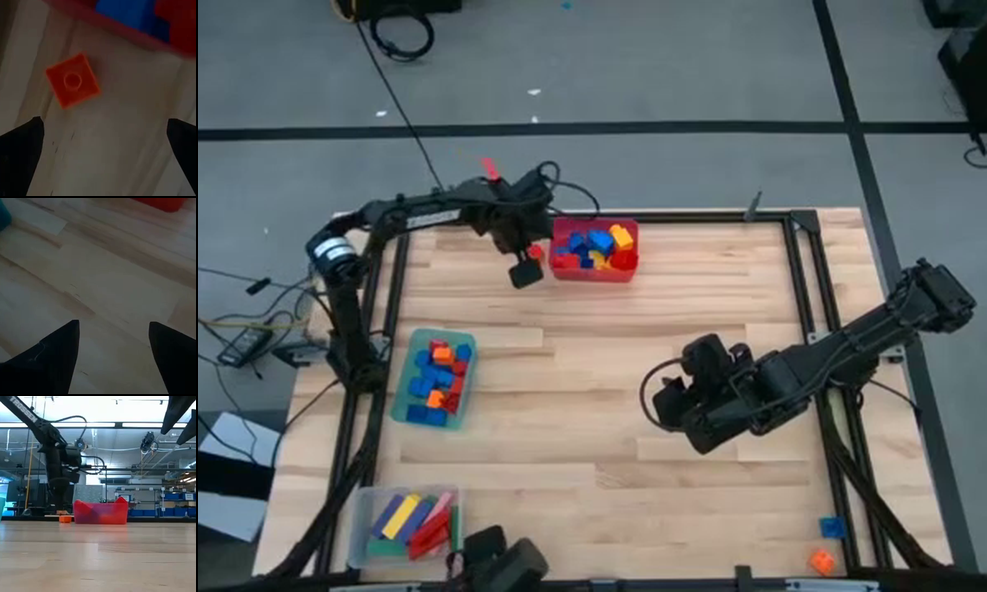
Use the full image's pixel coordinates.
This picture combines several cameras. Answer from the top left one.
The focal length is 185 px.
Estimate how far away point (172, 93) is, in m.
0.150
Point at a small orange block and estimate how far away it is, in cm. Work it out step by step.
Location: (73, 81)
Edges: (64, 60), (81, 101)
Apparent span = √((81 − 64)² + (101 − 60)²) = 44 px
Real span ≈ 3.1 cm
Depth = focal length × real span / apparent span = 185 × 3.1 / 44 = 13.0 cm
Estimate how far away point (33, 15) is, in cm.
14.7
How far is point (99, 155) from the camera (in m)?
0.163
